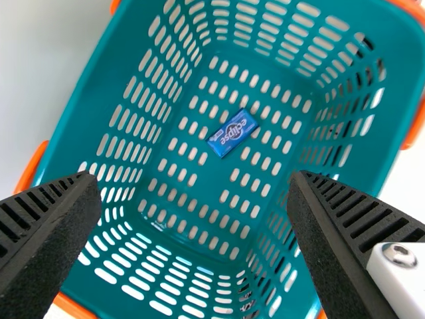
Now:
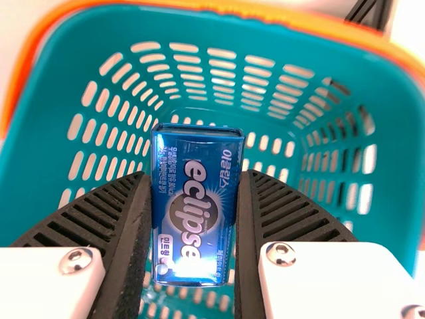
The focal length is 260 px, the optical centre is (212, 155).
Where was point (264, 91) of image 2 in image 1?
[302, 43]
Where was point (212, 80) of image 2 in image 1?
[261, 25]
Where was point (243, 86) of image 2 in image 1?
[285, 35]
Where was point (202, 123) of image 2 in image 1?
[237, 68]
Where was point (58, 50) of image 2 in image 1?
out of view
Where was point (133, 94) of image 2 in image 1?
[194, 21]
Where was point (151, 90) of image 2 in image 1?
[207, 23]
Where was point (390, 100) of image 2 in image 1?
[404, 50]
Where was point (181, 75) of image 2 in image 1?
[236, 15]
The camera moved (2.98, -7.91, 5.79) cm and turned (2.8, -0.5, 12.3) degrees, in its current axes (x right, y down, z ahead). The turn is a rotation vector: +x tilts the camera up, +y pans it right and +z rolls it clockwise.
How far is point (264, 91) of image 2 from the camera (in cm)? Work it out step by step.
Same point in image 1: (302, 43)
Lens distortion: small
With the camera's turn undone = (302, 43) rotated by (-2.8, 0.5, -12.3) degrees = (278, 41)
Disparity in y = 41 - 91 = -50 px
Pixels from centre = 41 - 155 = -114 px
Depth = (focal length * move down - pixels from centre * move ahead) / disparity = (260 * (-7.91) - (-114) * 5.79) / (-50) = (-2056.6 - (-660.06)) / (-50) = -1396.54 / (-50) = 27.9 cm
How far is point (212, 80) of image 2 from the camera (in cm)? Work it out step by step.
Same point in image 1: (261, 25)
Lens distortion: small
With the camera's turn undone = (261, 25) rotated by (-2.8, 0.5, -12.3) degrees = (235, 33)
Disparity in y = 33 - 80 = -47 px
Pixels from centre = 33 - 155 = -122 px
Depth = (focal length * move down - pixels from centre * move ahead) / disparity = (260 * (-7.91) - (-122) * 5.79) / (-47) = (-2056.6 - (-706.38)) / (-47) = -1350.22 / (-47) = 28.7 cm
